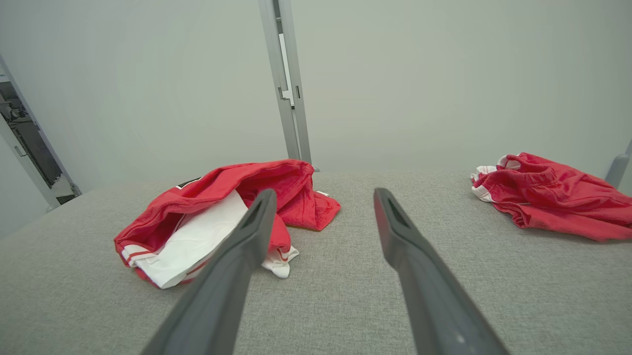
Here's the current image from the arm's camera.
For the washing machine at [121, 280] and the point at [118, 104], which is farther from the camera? Not in the image
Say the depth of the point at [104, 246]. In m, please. 0.341
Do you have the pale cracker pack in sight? No
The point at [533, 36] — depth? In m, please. 0.576
